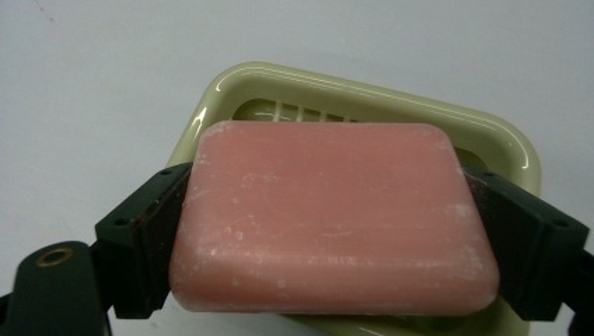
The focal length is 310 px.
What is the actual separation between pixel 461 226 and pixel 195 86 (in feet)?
0.47

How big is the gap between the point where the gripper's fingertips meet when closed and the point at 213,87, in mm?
57

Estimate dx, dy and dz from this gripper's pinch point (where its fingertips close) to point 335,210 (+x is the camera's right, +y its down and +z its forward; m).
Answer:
(0.000, 0.003, -0.042)

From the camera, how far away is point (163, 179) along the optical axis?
8.2 centimetres

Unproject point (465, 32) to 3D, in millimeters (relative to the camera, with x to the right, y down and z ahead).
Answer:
(89, -71, 159)

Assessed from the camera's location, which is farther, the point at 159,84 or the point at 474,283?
the point at 159,84

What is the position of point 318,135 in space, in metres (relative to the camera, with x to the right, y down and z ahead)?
(0.006, -0.009, 0.083)

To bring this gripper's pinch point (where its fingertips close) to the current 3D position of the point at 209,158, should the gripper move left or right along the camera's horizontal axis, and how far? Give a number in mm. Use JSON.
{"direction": "left", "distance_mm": 32}

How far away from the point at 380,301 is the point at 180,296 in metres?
0.04

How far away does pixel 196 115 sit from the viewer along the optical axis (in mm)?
117

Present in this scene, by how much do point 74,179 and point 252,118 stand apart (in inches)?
3.70

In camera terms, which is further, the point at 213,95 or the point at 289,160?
the point at 213,95

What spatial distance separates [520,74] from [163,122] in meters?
0.18

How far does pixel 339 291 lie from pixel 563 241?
0.152ft

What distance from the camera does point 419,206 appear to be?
0.232 ft

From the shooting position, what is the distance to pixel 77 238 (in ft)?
0.45

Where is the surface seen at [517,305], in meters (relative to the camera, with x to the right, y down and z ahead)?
(0.049, 0.031, 0.067)

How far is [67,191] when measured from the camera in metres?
0.14

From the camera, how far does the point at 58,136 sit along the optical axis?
0.517 feet

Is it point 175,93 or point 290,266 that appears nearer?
point 290,266

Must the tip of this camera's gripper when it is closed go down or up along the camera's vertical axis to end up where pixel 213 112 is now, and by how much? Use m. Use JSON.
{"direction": "up", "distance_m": 0.028}

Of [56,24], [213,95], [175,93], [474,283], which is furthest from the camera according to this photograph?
[56,24]

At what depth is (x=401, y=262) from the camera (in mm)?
63

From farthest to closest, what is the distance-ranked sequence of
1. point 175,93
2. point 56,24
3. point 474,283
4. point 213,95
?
point 56,24, point 175,93, point 213,95, point 474,283

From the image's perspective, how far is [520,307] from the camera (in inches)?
2.63

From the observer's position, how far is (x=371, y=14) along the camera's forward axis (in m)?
0.17
